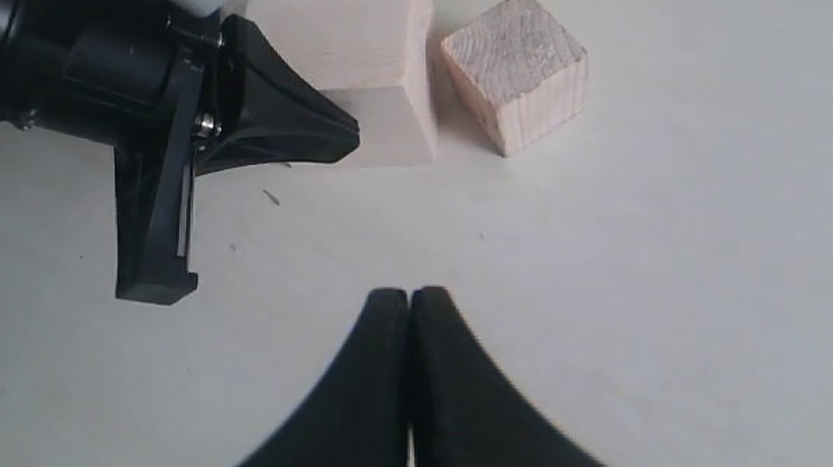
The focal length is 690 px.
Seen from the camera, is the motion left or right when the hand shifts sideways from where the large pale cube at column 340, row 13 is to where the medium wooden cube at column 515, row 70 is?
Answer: Right.
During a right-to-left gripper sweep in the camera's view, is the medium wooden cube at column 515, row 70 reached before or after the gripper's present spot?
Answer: Before.
